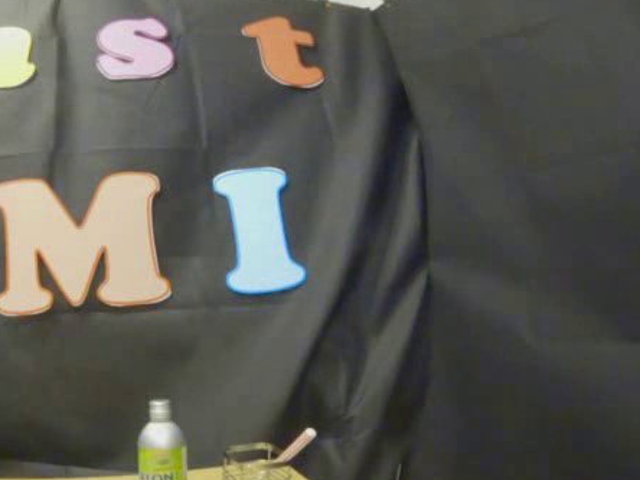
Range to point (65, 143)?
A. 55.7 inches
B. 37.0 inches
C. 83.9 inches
B. 37.0 inches
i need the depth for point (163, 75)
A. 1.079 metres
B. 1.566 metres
A. 1.079 metres
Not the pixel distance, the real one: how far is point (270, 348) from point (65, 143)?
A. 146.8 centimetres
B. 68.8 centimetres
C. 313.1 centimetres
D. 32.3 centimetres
B. 68.8 centimetres
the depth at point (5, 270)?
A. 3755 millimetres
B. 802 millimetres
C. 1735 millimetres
B. 802 millimetres
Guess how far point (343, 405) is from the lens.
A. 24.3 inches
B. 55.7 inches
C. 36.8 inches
C. 36.8 inches
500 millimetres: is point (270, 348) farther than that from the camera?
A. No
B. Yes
B. Yes
